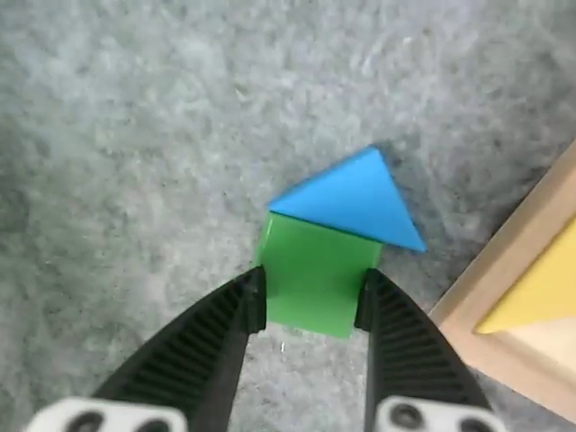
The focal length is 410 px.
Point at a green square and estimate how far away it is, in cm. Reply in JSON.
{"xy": [317, 265], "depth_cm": 12.2}
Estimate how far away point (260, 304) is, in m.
0.11
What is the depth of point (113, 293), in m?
0.14
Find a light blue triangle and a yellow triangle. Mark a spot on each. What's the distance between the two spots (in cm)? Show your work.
Light blue triangle: at (355, 198), depth ≈ 11.5 cm
Yellow triangle: at (543, 296), depth ≈ 11.9 cm
Offset in the image plane ≈ 6.2 cm
Depth offset = 11.9 - 11.5 = 0.4 cm
Straight-line distance = √(offset in the image plane² + depth offset²) = √(6.2² + 0.4²) = 6.2 cm
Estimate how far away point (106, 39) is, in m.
0.11
